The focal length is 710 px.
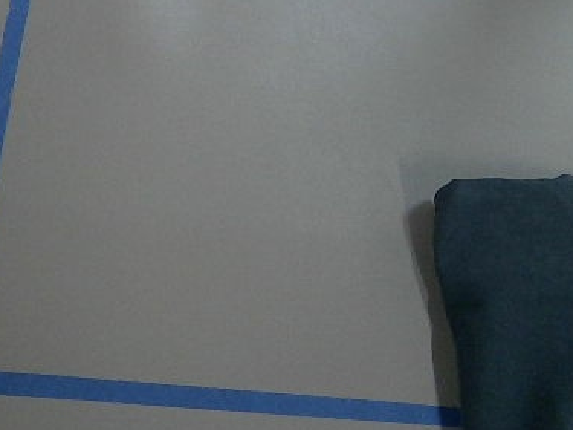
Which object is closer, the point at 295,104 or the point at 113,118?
the point at 113,118

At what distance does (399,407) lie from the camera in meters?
0.38

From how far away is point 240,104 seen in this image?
0.39 meters

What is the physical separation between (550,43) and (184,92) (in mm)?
266

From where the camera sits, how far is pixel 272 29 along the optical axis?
41.6 cm

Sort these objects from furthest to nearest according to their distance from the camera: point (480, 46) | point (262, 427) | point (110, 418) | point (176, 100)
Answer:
point (480, 46) > point (176, 100) > point (262, 427) > point (110, 418)

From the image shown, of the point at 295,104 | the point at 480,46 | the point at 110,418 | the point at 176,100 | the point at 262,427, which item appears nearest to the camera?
the point at 110,418

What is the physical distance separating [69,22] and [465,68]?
249 mm

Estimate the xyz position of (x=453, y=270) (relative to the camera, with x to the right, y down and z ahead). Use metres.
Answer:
(0.091, 0.030, 0.405)

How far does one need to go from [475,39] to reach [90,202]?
0.28 m

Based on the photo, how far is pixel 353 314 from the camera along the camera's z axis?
38.6 centimetres

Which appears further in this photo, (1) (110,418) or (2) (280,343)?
(2) (280,343)

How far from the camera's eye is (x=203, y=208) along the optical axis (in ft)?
1.21

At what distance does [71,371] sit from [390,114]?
9.19 inches

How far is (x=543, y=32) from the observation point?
49.5 centimetres

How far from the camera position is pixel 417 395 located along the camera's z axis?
0.39 meters

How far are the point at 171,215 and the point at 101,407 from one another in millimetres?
98

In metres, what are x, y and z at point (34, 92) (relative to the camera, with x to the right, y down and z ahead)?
(-0.129, -0.062, 0.353)

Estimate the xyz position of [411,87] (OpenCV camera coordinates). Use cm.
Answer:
(7.7, -7.8, 44.2)

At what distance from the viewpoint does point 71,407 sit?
322mm

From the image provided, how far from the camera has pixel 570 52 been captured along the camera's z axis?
19.65 inches

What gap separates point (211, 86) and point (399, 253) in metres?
0.14

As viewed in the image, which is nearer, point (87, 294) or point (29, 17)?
point (87, 294)
